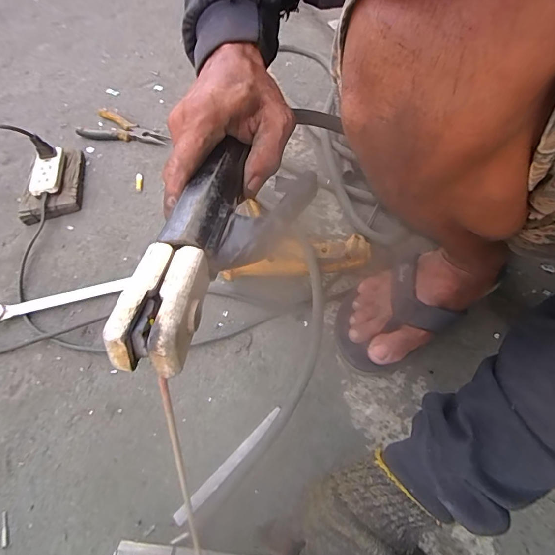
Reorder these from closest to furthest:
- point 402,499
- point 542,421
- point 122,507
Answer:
point 542,421 → point 402,499 → point 122,507

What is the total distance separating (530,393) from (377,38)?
22.0cm

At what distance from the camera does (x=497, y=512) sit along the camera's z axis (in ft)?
0.807

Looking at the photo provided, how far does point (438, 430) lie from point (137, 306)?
0.695ft

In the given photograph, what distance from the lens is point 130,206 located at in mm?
638

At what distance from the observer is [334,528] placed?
275 mm

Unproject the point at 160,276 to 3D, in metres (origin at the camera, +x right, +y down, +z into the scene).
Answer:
(-0.056, -0.001, 0.186)

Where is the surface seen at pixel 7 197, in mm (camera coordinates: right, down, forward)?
(-469, -140, 680)

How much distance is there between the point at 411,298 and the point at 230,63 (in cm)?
30.7

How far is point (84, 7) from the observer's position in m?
1.157

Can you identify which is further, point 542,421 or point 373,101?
point 542,421

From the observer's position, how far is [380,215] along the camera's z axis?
557 millimetres

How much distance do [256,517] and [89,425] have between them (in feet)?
0.692

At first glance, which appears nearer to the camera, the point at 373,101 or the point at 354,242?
the point at 373,101

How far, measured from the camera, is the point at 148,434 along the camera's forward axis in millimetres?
435

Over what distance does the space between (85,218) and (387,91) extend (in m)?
0.598

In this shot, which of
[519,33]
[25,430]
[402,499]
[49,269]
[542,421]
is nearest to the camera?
[519,33]

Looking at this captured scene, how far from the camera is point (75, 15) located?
113.4 cm

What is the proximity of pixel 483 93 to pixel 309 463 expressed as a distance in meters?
0.377

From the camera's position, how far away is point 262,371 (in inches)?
18.24

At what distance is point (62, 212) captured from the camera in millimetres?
632

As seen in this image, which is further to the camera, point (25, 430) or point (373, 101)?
point (25, 430)

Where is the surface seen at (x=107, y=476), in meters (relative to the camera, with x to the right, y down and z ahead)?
(-0.177, 0.208, 0.415)
